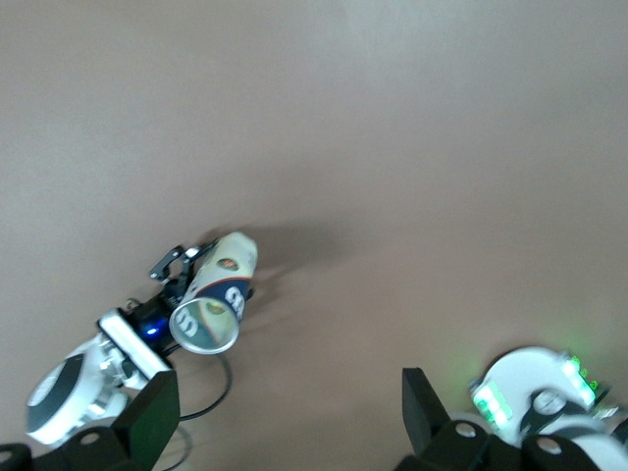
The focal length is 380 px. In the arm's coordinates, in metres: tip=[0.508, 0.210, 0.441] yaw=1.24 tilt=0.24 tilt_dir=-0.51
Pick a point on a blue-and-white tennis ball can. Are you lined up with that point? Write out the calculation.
Blue-and-white tennis ball can: pixel (206, 321)
Going straight down, the gripper lands at: (318, 175)
Error right in the image ≈ -0.132 m
Error up in the image ≈ -0.139 m
Image right, in the arm's axes = (cos(yaw), sin(yaw)) = (cos(1.24), sin(1.24)) = (0.325, 0.946)
Image up, in the arm's axes = (-sin(yaw), cos(yaw)) = (-0.946, 0.325)
Move = error right · image right + error up · image up = -0.132 · (0.325, 0.946) + (-0.139) · (-0.946, 0.325) = (0.089, -0.170) m
Target = tip + move = (0.508, 0.210) + (0.089, -0.170) = (0.597, 0.040) m
Distance to move = √(0.089² + (-0.170)²) = 0.192 m
Lined up (within 0.02 m)? 0.192 ≥ 0.02, so no
